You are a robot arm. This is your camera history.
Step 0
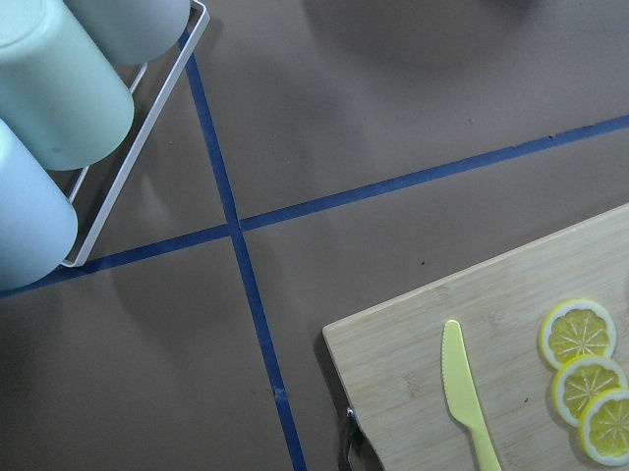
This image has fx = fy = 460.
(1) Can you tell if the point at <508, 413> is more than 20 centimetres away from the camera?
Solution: Yes
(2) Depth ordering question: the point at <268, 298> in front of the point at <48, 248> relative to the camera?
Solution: No
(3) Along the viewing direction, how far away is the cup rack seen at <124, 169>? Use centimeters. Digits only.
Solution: 35.1
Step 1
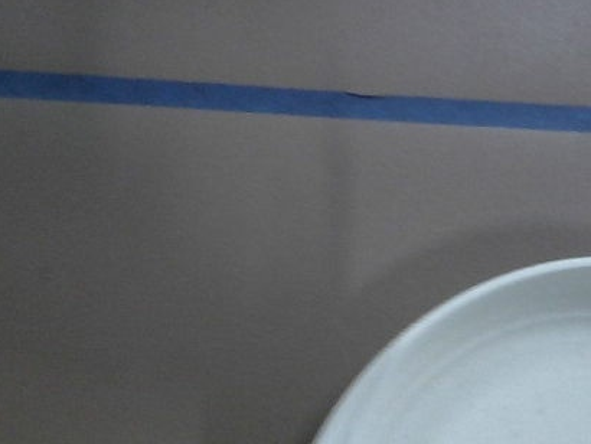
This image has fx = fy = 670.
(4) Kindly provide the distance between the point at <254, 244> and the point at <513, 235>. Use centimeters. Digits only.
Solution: 9.2
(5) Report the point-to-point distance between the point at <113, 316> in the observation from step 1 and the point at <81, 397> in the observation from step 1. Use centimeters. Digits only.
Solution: 2.8
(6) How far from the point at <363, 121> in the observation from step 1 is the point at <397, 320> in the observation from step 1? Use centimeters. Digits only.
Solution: 7.2
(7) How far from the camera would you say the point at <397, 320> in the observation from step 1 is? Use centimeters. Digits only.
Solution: 23.0
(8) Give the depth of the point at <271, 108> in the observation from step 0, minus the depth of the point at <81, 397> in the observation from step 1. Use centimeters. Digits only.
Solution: 13.5
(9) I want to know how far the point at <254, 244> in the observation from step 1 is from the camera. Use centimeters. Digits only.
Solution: 23.6
